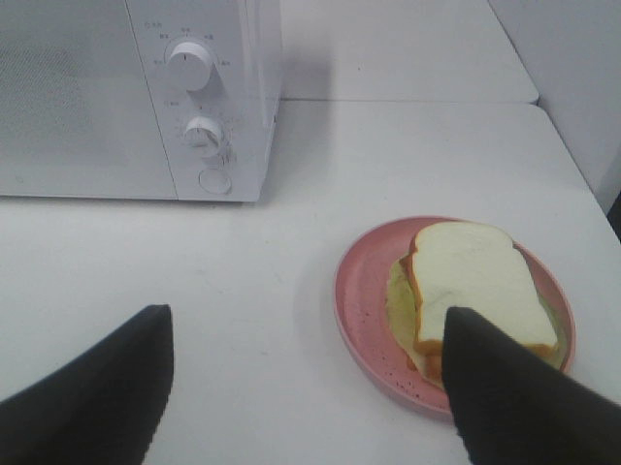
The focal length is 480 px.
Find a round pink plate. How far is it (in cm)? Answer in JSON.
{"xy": [365, 263], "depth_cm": 48.8}
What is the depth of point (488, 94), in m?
0.737
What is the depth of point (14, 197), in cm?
58.2
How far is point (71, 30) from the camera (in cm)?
41.9
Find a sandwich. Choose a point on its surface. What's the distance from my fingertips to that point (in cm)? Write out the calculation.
Where the fingertips would meet: at (311, 341), depth ≈ 12.0 cm
Sandwich: at (460, 263), depth ≈ 43.5 cm
Ahead = object depth - fingertip depth = 43.5 - 12.0 = 31.5 cm
Right of the fingertips ≈ 13.3 cm
Down from the fingertips ≈ 1.2 cm
Distance = √(ahead² + right² + down²) = √(31.5² + 13.3² + 1.2²) = 34.2 cm
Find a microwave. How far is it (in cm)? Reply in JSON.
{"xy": [134, 99], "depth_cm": 46.3}
